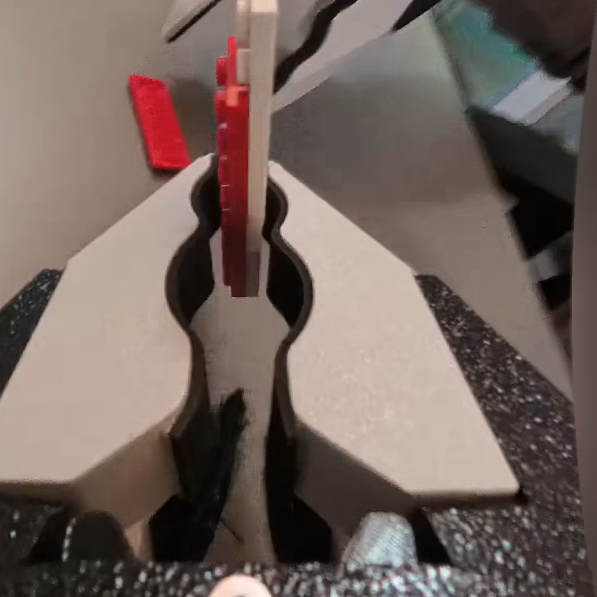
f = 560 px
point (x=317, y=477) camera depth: 7.5 cm
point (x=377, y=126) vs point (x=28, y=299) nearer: Point (x=28, y=299)
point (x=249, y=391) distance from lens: 18.4 cm
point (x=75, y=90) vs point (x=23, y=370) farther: Point (x=75, y=90)
